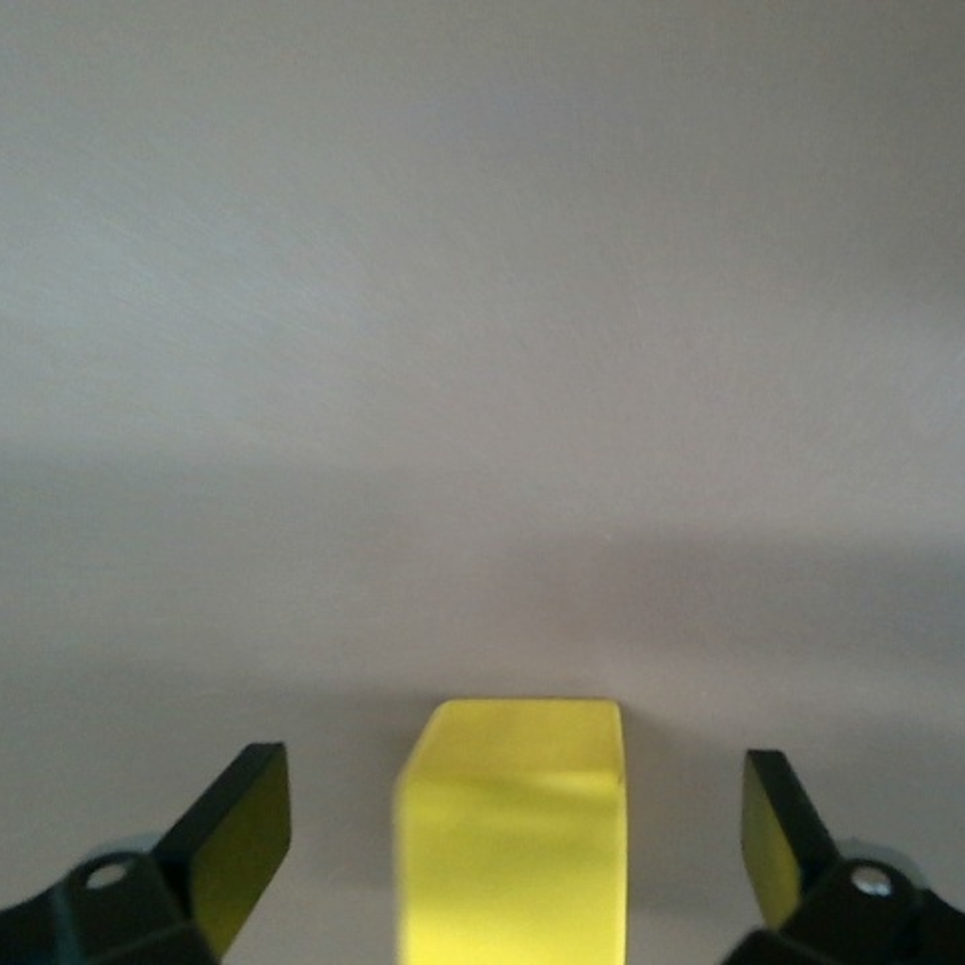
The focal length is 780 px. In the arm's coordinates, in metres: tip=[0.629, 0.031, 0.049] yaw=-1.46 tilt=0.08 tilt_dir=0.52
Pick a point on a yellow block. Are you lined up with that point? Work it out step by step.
Yellow block: at (513, 829)
Spot straight below the gripper: (524, 760)
Offset right in the picture ≈ -0.002 m
Offset up in the picture ≈ -0.012 m
Picture right, in the arm's axes = (cos(yaw), sin(yaw)) = (cos(-1.46), sin(-1.46)) = (0.111, -0.994)
Picture up, in the arm's axes = (-sin(yaw), cos(yaw)) = (0.994, 0.111)
Move = offset right × picture right + offset up × picture up = -0.002 × (0.111, -0.994) + (-0.012) × (0.994, 0.111) = (-0.012, 0.001) m
Goal = tip + move = (0.629, 0.031) + (-0.012, 0.001) = (0.617, 0.032) m
Length of the move = √((-0.012)² + 0.001²) = 0.012 m
Lined up (within 0.02 m)? 0.012 < 0.02, so yes
